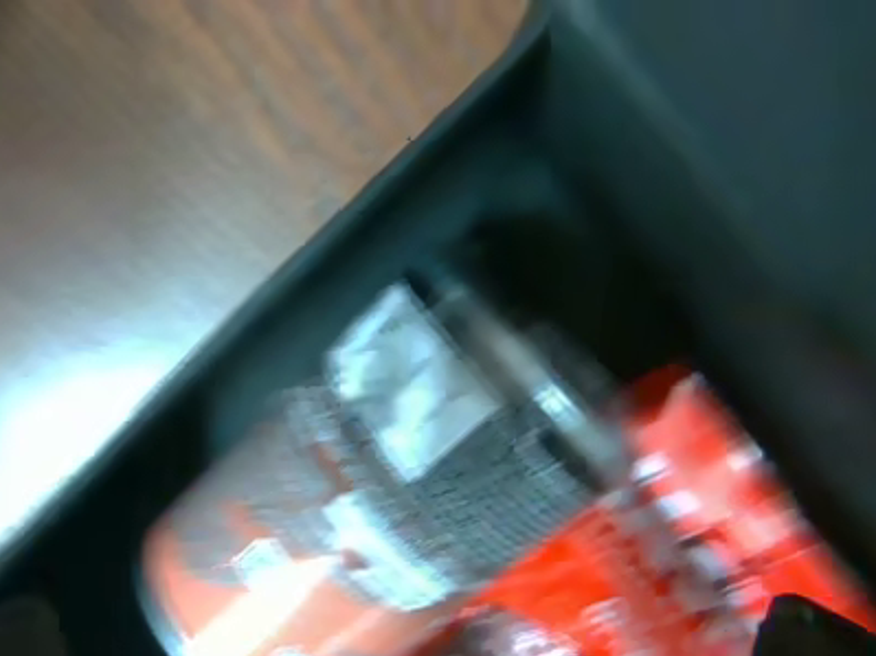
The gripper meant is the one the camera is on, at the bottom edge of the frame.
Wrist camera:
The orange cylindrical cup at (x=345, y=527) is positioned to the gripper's left.
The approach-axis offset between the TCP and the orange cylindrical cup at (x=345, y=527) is 5.2 cm.
